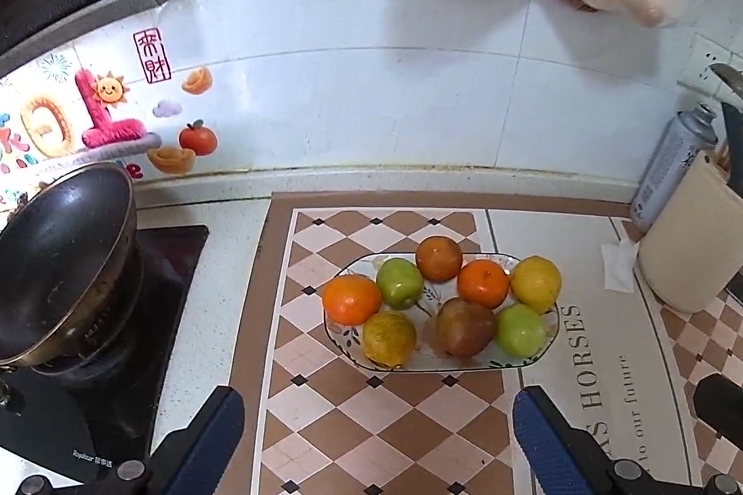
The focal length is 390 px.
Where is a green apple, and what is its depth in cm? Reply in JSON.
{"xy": [399, 279], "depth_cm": 42.5}
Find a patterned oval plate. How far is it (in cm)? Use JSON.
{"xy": [428, 359], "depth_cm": 41.3}
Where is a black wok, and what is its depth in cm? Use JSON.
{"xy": [56, 262], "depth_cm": 42.4}
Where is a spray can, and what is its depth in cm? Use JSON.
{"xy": [690, 134], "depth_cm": 38.3}
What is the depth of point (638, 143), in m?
0.491
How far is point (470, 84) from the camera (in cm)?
44.3
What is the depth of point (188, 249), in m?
0.523
